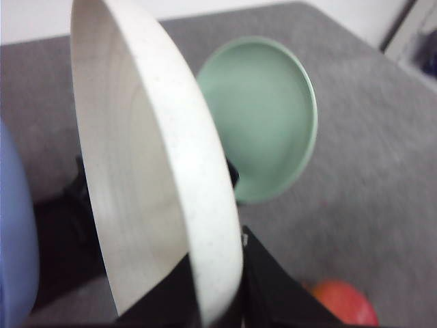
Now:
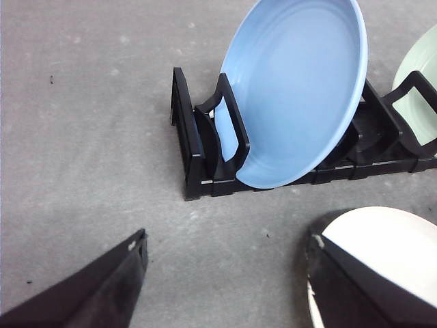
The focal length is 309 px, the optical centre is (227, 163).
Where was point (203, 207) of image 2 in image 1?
out of view
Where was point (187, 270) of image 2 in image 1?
out of view
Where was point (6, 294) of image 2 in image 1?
out of view
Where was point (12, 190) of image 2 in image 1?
out of view
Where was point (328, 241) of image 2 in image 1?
on the gripper
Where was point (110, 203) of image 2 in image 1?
out of view
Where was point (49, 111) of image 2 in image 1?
out of view
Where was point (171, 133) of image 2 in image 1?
out of view
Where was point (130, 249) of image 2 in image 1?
on the gripper
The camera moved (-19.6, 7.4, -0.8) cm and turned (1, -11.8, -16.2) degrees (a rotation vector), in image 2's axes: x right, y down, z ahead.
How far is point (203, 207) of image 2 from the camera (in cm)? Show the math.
Match in image 1: out of view, so can't triangulate
Depth ≈ 33.1 cm
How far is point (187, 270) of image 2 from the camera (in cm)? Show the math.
Match in image 1: out of view, so can't triangulate
Depth ≈ 29.0 cm
